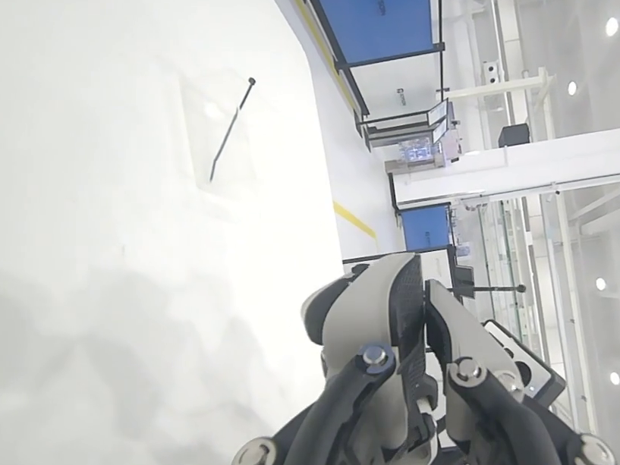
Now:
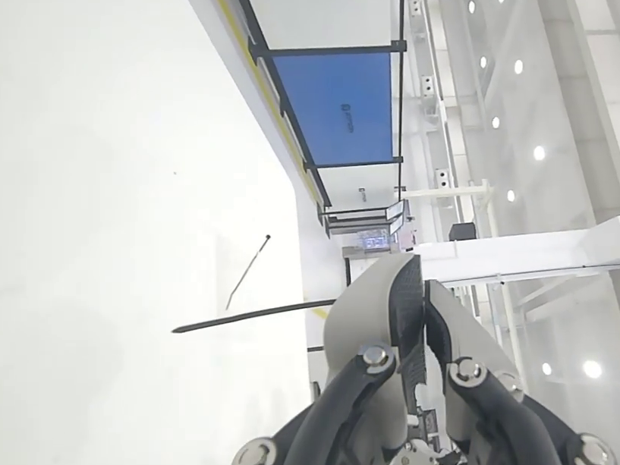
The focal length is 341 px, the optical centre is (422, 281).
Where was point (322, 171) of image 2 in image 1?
[355, 71]
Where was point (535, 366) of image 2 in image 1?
[588, 281]
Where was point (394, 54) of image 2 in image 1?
out of view
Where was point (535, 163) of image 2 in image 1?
[606, 40]
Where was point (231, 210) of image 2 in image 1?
[207, 53]
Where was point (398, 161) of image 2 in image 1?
[439, 49]
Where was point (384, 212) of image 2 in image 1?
[426, 117]
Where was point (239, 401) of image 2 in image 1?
[250, 299]
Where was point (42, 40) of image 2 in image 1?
out of view
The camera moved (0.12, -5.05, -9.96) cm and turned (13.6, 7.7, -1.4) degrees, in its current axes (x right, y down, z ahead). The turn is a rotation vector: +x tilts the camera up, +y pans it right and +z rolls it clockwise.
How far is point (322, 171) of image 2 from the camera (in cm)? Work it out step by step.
Same point in image 1: (355, 71)
Lens distortion: small
With the camera's turn undone = (355, 71) rotated by (-13.6, -7.7, 1.4) degrees = (320, 163)
Disparity in y = 163 - 171 = -8 px, too small to triangulate
Depth by eye ≈ 331.7 cm
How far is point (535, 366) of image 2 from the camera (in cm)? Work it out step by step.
Same point in image 1: (588, 281)
Lens distortion: small
With the camera's turn undone = (588, 281) rotated by (-13.6, -7.7, 1.4) degrees = (537, 365)
Disparity in x = 537 - 535 = 2 px, too small to triangulate
Depth by eye ≈ 501.1 cm
